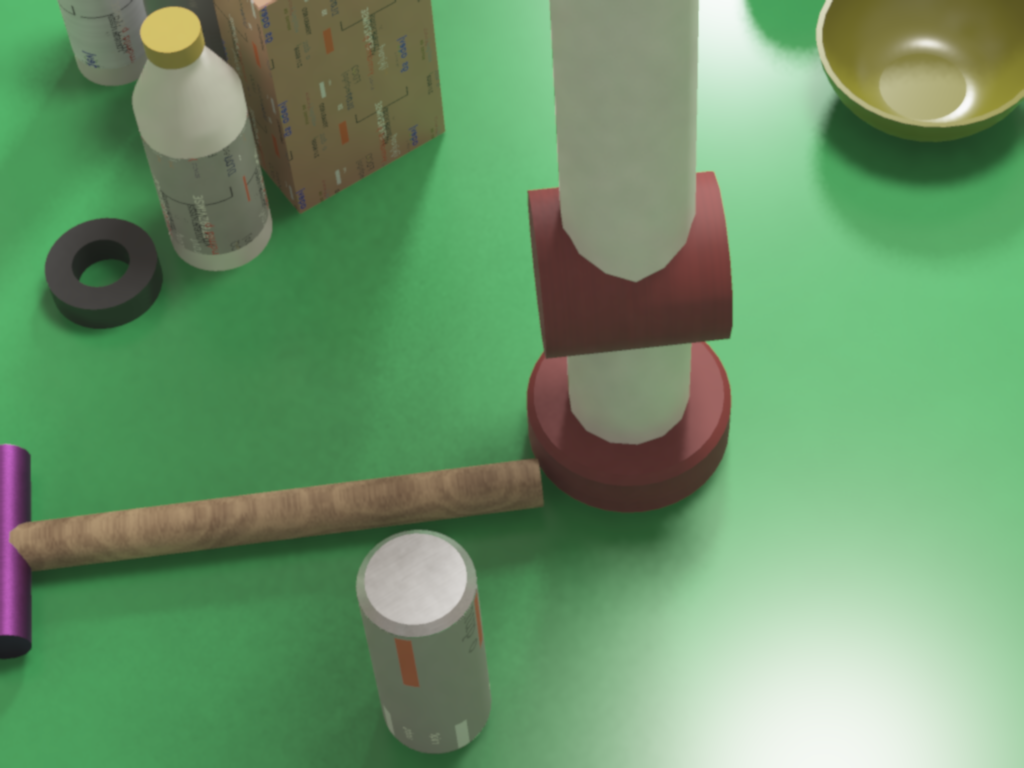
From the viewpoint of this photo, the point at 989,767 is 1.073 m away.
By my estimate, the bottle near 200,145 is 1.160 m from the camera.
A straight line from the bowl near 925,63 to the hammer near 229,522 would be 0.488 m long.
The distance separating the point at 510,196 and the bottle near 200,145 is roughly 0.194 m.
The point at 156,749 lies at a distance from the point at 64,321 of about 0.264 m.
Weighing the point at 122,529 against the point at 633,202 for camera distance, the nearer is the point at 633,202.
